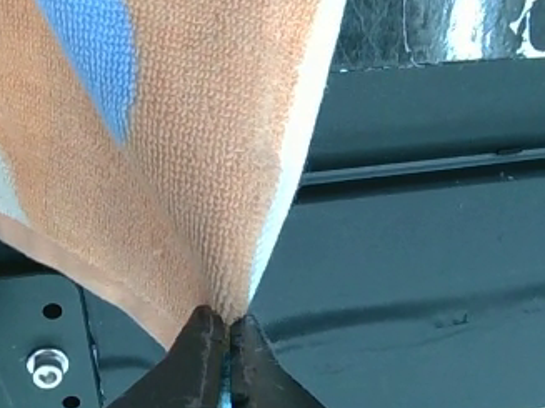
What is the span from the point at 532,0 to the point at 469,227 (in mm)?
80

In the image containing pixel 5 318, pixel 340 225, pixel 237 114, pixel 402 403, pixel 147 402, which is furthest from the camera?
pixel 402 403

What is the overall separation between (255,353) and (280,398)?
0.019 m

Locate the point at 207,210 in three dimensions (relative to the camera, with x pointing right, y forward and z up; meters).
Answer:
(-0.013, 0.132, -0.001)

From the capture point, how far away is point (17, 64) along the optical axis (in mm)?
160

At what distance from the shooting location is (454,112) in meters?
0.224

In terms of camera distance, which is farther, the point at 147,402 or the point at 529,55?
the point at 529,55

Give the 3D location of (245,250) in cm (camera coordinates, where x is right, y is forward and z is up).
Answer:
(-0.6, 13.5, -1.0)

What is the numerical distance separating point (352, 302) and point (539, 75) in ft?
0.333

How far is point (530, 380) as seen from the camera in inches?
11.34

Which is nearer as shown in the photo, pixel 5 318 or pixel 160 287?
pixel 160 287

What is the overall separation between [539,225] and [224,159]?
16.7cm

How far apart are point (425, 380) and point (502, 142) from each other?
0.339ft

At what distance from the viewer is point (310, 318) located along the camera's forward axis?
9.49 inches

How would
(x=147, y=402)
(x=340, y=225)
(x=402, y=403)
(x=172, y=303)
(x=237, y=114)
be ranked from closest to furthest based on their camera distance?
1. (x=147, y=402)
2. (x=237, y=114)
3. (x=172, y=303)
4. (x=340, y=225)
5. (x=402, y=403)

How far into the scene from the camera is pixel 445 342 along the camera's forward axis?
0.264 metres

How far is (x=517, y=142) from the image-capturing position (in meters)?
0.237

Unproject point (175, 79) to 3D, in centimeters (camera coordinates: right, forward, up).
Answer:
(-1.8, 12.2, 2.3)

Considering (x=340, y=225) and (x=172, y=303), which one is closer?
(x=172, y=303)

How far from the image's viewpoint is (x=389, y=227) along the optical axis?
23.4cm

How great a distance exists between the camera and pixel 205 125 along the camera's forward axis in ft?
0.409

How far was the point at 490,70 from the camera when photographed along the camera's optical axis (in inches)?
8.67

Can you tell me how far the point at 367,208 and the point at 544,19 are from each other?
3.24 inches
